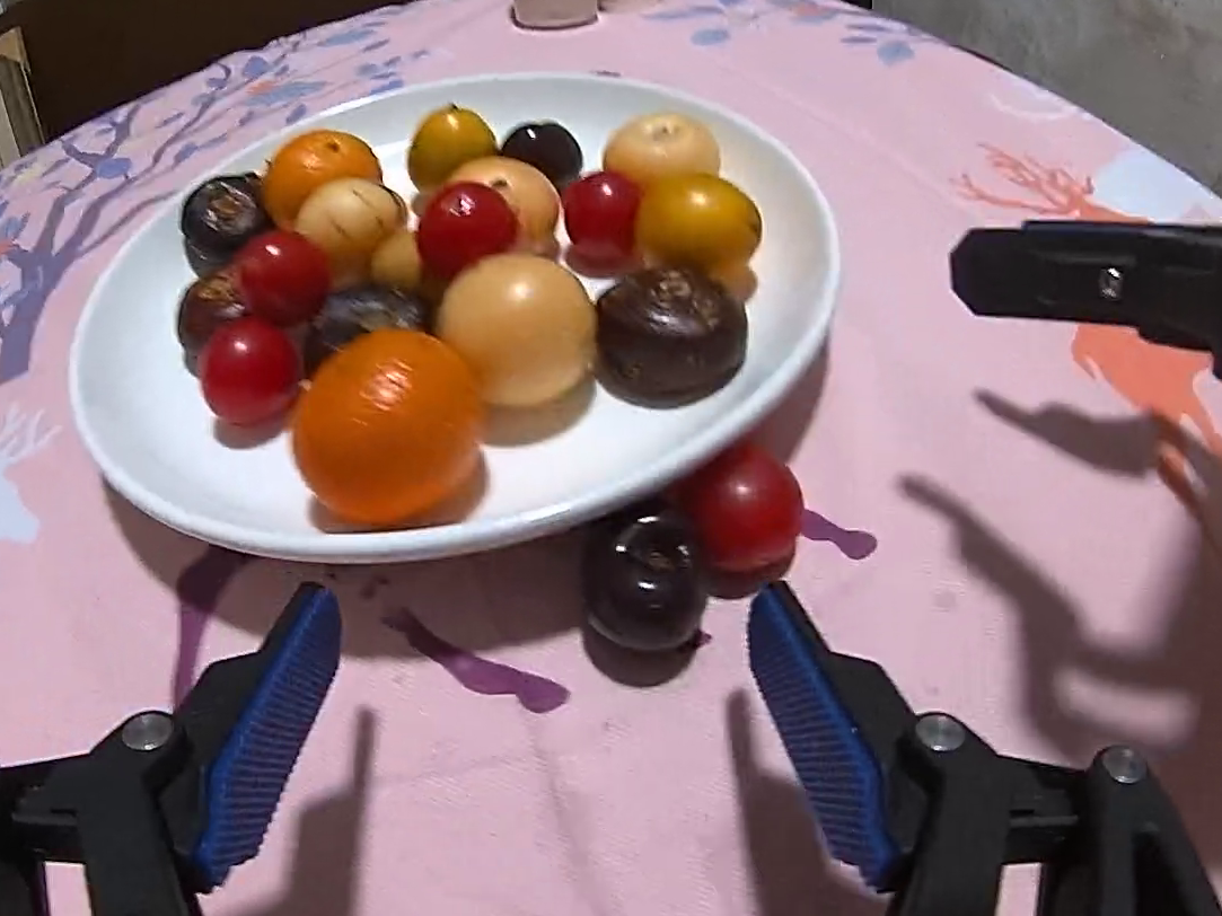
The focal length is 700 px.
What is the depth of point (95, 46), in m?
0.946
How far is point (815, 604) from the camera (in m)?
0.150
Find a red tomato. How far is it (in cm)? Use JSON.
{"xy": [284, 273], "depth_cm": 19.2}
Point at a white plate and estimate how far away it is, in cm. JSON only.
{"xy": [141, 415], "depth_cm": 19.0}
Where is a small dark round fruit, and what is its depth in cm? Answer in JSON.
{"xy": [667, 324], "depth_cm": 17.7}
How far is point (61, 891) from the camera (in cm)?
10.6
